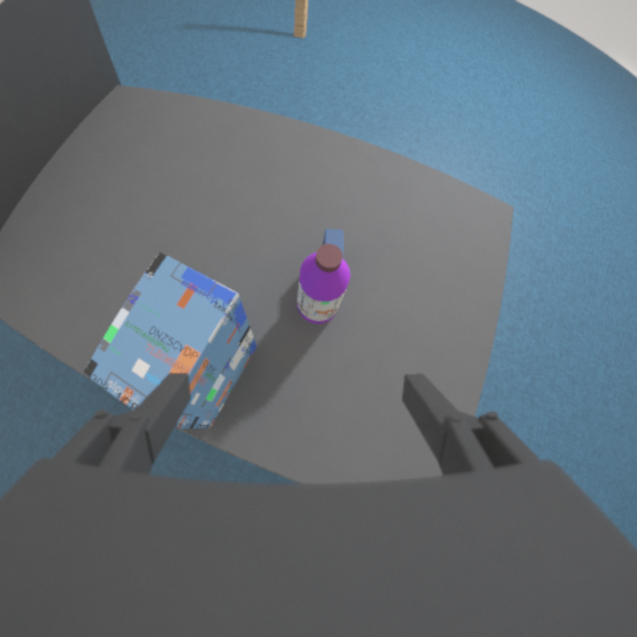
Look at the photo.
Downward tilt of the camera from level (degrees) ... 72 deg
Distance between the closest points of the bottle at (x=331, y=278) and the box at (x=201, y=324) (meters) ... 0.081m
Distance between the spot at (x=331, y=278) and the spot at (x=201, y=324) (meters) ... 0.169m
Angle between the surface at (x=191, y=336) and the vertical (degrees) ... 90 deg
